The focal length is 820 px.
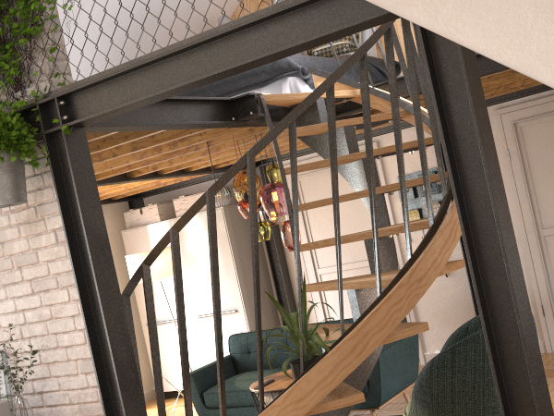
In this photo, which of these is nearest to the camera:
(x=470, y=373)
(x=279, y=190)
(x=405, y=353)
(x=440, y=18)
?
(x=440, y=18)

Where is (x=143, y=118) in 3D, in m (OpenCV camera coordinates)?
(-0.69, -0.46, 4.31)

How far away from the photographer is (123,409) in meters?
3.75

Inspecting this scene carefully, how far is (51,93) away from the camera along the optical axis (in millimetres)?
3864

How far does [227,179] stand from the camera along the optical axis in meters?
3.75

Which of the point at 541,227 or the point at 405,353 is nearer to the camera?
the point at 405,353

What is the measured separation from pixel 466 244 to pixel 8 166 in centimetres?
218

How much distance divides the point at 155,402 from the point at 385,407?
3499 millimetres

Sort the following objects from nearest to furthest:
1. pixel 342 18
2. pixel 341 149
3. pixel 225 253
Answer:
pixel 342 18 < pixel 341 149 < pixel 225 253

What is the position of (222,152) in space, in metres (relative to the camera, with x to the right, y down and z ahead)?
(-0.45, -0.46, 6.74)

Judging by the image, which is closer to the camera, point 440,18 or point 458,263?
point 440,18

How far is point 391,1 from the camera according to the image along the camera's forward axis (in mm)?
913

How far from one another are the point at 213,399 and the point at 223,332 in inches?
70.0

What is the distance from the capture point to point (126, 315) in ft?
13.5

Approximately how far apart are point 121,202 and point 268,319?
2.38m

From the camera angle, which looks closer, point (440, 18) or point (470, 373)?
point (440, 18)

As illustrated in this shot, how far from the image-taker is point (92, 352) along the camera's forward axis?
3.82m

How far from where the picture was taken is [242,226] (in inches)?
350

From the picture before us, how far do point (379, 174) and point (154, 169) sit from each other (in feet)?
7.75

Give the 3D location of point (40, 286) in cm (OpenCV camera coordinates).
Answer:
(-117, 39, 411)

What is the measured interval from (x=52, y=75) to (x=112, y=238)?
603 cm

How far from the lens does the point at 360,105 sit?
5719mm

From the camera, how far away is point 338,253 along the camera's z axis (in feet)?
12.3
